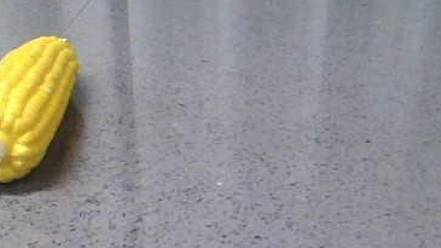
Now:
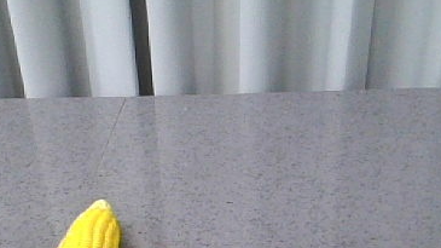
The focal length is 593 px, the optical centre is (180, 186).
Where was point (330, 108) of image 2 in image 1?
[315, 1]
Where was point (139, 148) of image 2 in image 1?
[107, 25]
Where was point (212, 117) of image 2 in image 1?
[188, 6]
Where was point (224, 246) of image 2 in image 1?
[196, 90]
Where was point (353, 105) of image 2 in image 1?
[339, 0]
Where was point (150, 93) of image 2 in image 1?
out of view
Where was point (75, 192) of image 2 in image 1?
hidden
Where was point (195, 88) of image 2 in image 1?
out of view
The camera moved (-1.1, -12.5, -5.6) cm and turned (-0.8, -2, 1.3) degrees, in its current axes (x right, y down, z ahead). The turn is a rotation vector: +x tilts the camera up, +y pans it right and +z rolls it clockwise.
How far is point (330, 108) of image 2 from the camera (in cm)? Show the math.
In image 1: (315, 1)
Lens distortion: small
Corrected for the turn = (315, 1) rotated by (0.8, 2, -1.3) degrees = (333, -13)
Shift in y = -13 − 108 = -121 px
Pixels from centre = -13 − 186 = -199 px
Depth = (focal length × move down − pixels from centre × move ahead) / shift = (593 × (-12.5) − (-199) × (-5.6)) / (-121) = (-7412.5 − 1114.4) / (-121) = -8526.9 / (-121) = 70.5 cm
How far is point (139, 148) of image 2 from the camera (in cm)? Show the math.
In image 1: (107, 25)
Lens distortion: small
Corrected for the turn = (107, 25) rotated by (0.8, 2, -1.3) degrees = (124, 18)
Shift in y = 18 − 148 = -130 px
Pixels from centre = 18 − 186 = -168 px
Depth = (focal length × move down − pixels from centre × move ahead) / shift = (593 × (-12.5) − (-168) × (-5.6)) / (-130) = (-7412.5 − 940.8) / (-130) = -8353.3 / (-130) = 64.3 cm
